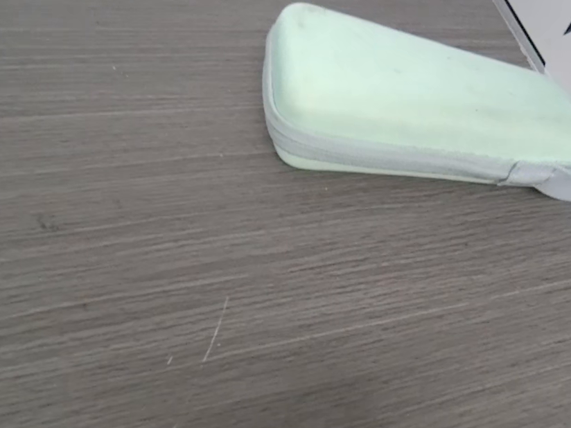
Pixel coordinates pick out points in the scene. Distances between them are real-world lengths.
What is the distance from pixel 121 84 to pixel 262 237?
0.109m

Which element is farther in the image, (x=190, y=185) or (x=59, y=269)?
(x=190, y=185)

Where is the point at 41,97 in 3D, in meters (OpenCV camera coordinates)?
(-0.113, -0.049, 0.251)

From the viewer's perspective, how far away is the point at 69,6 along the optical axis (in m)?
0.293

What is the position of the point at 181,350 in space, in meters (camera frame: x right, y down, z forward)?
(-0.040, 0.051, 0.184)

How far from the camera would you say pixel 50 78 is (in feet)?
0.850

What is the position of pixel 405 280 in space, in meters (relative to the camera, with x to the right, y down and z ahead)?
(0.057, 0.030, 0.212)

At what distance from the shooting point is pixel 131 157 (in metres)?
0.236

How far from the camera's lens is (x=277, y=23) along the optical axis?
241mm

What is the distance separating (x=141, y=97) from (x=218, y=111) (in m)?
0.038

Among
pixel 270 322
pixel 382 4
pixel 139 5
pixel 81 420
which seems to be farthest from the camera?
pixel 382 4

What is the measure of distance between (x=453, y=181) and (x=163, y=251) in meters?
0.155

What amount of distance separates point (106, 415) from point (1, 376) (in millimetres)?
39

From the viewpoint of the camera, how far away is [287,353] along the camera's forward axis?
0.611 ft

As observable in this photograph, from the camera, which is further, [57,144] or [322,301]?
[57,144]

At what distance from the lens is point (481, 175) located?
0.224 metres

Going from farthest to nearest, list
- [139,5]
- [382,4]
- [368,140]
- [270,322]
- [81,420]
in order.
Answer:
[382,4] → [139,5] → [368,140] → [270,322] → [81,420]

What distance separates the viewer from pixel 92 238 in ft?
0.686

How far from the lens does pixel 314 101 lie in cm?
21.4

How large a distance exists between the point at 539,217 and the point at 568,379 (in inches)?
3.60

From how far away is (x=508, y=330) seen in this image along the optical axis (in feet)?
0.665

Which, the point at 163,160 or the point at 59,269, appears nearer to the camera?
the point at 59,269

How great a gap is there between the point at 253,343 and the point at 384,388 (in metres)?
0.057
